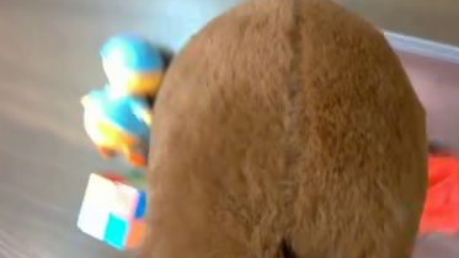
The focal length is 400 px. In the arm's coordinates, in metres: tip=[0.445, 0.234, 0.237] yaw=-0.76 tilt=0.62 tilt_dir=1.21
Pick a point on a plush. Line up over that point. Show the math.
Plush: at (286, 149)
Going straight down, the gripper lands at: (281, 244)
Offset right in the picture ~ 0.006 m
Offset up in the picture ~ 0.022 m
Picture right, in the arm's axes = (cos(yaw), sin(yaw)) = (cos(-0.76), sin(-0.76)) = (0.725, -0.689)
Picture up, in the arm's axes = (-sin(yaw), cos(yaw)) = (0.689, 0.725)
Move = offset right * picture right + offset up * picture up = 0.006 * (0.725, -0.689) + 0.022 * (0.689, 0.725) = (0.020, 0.012) m
New position = tip + move = (0.445, 0.234) + (0.020, 0.012) = (0.465, 0.246) m
Length of the move = sqrt(0.020**2 + 0.012**2) = 0.023 m
Lined up already (within 0.02 m)? 0.023 >= 0.02, so no
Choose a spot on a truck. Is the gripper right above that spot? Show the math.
Truck: at (442, 191)
Going straight down, the gripper lands at: (281, 244)
Offset right in the picture ~ 0.052 m
Offset up in the picture ~ -0.001 m
Picture right, in the arm's axes = (cos(yaw), sin(yaw)) = (cos(-0.76), sin(-0.76)) = (0.725, -0.689)
Picture up, in the arm's axes = (-sin(yaw), cos(yaw)) = (0.689, 0.725)
Move = offset right * picture right + offset up * picture up = 0.052 * (0.725, -0.689) + (-0.001) * (0.689, 0.725) = (0.037, -0.037) m
New position = tip + move = (0.445, 0.234) + (0.037, -0.037) = (0.482, 0.197) m
Length of the move = sqrt(0.037**2 + (-0.037)**2) = 0.052 m
Lined up (within 0.02 m)? 0.052 >= 0.02, so no
